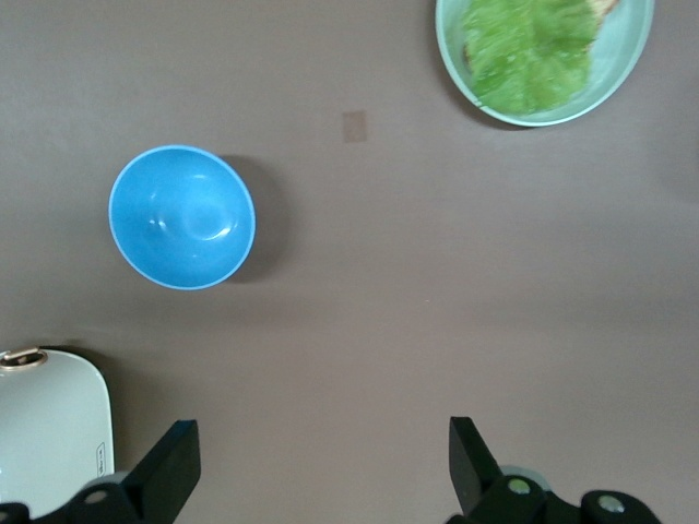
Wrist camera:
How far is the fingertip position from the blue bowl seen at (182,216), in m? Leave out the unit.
0.338
